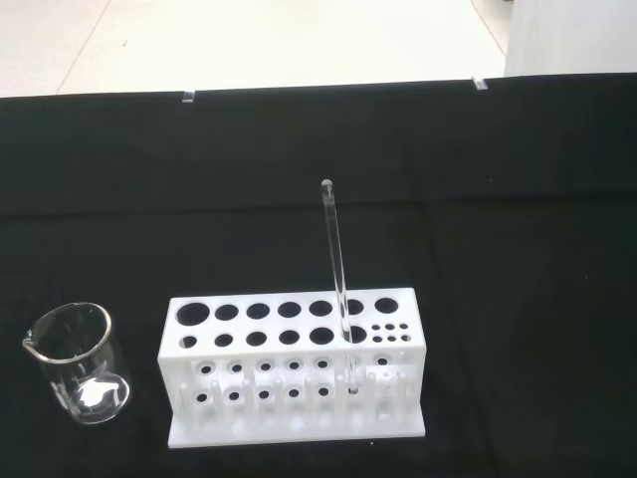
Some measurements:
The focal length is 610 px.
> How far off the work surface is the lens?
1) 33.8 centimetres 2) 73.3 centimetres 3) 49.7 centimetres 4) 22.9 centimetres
3)
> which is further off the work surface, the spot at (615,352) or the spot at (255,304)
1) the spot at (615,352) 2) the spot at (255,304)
2)
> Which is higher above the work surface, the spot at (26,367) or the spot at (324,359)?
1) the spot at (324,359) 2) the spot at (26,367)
1)
